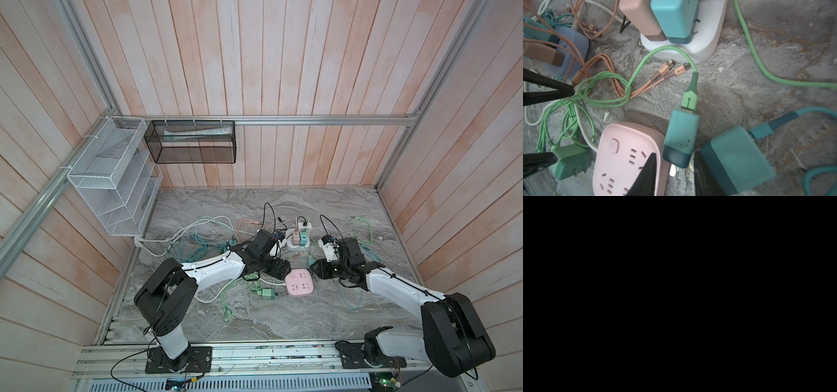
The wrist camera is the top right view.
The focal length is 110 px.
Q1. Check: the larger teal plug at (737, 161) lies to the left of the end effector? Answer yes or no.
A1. no

